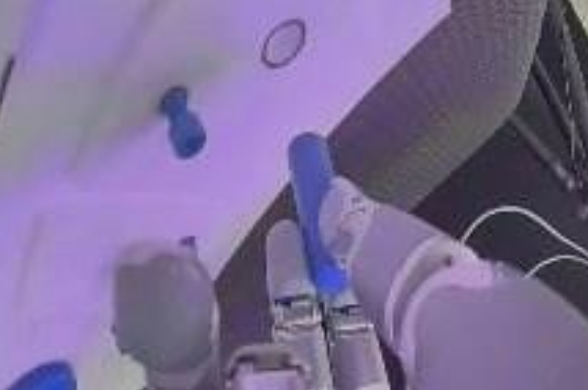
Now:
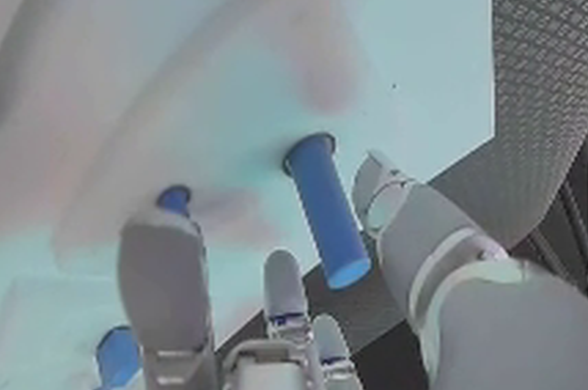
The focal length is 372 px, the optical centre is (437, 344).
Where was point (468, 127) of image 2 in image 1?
[426, 3]
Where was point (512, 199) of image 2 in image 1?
[482, 76]
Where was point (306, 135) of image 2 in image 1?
[281, 23]
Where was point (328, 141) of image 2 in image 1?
[299, 28]
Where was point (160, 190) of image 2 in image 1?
[162, 94]
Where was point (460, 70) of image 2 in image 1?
out of view
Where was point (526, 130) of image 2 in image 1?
[483, 1]
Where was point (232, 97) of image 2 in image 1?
out of view
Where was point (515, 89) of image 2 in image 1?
out of view
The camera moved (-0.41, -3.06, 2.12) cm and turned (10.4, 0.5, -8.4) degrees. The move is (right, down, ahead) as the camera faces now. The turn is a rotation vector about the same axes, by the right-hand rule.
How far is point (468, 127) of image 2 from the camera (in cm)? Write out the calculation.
Same point in image 1: (426, 3)
Lens distortion: too large to triangulate
Depth ≈ 19.4 cm
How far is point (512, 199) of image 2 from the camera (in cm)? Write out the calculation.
Same point in image 1: (482, 76)
Lens distortion: too large to triangulate
Depth ≈ 36.4 cm
